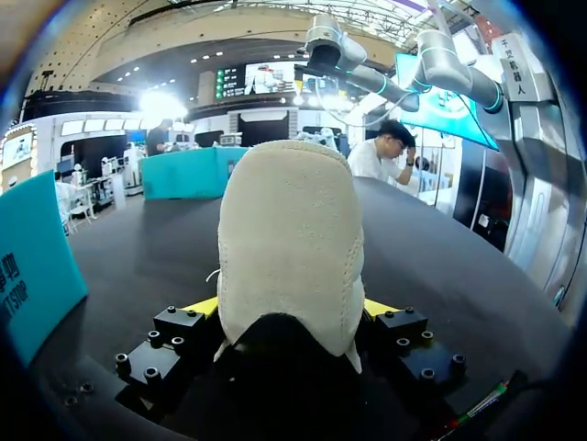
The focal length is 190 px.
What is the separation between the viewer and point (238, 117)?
17.061ft

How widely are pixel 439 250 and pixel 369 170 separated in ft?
3.043

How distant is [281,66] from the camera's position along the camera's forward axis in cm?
430.7

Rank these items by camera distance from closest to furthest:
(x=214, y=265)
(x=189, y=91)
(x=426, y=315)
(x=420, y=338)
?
(x=420, y=338)
(x=426, y=315)
(x=214, y=265)
(x=189, y=91)

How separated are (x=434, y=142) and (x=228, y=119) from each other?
18.304 feet

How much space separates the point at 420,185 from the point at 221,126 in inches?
223.46

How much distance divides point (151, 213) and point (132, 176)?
5.668 meters

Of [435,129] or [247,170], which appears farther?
[435,129]

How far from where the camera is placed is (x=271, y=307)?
0.215 feet

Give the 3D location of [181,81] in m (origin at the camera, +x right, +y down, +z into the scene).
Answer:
(-3.608, -4.670, 4.234)

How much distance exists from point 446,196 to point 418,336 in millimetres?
2278

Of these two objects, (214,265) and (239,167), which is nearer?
(239,167)

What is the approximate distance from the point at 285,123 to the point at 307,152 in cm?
575.6

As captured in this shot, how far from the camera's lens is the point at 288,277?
66mm

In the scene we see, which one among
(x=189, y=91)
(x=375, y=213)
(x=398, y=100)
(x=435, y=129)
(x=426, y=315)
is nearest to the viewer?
(x=426, y=315)

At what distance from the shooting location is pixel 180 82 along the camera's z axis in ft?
13.923

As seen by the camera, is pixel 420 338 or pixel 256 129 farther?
pixel 256 129

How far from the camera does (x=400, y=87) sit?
572 mm

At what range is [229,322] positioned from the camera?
0.069 m

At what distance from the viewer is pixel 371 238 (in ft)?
0.924

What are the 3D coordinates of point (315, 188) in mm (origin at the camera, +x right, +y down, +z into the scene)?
(8, -12, 66)

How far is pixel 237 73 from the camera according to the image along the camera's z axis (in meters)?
4.553

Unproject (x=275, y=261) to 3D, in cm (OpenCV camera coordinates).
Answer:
(-0.6, 1.3, 6.6)
